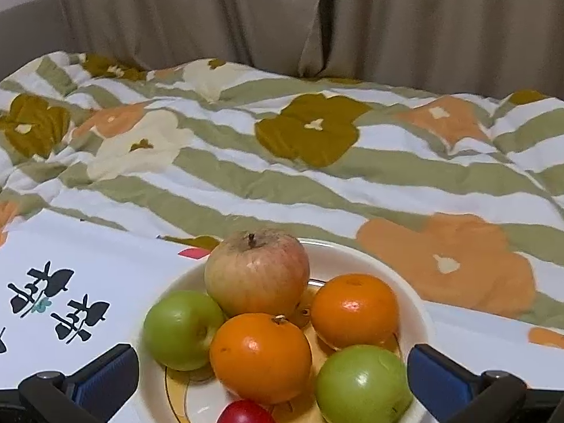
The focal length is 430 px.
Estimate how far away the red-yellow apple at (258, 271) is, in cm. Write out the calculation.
Physical span ≈ 7.2 cm
Edges: (204, 274), (309, 270)
Span in pixels = √((309 − 204)² + (274 − 270)²) = 105 px
Distance = focal length × physical span / span in pixels = 430 × 7.2 / 105 = 29.5 cm
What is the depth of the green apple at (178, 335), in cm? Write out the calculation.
Physical span ≈ 5.4 cm
Edges: (166, 367), (195, 290)
Span in pixels = √((195 − 166)² + (367 − 290)²) = 82 px
Distance = focal length × physical span / span in pixels = 430 × 5.4 / 82 = 28.3 cm
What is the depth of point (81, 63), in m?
1.314
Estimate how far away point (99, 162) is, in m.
0.933
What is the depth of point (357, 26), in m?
1.095
